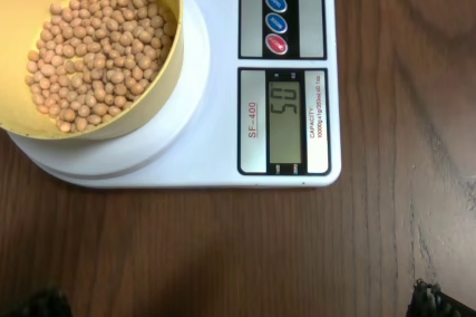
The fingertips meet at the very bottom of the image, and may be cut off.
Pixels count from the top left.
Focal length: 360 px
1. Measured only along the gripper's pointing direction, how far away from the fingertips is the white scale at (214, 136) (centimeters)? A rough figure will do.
14 centimeters
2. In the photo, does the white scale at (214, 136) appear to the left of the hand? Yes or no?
Yes
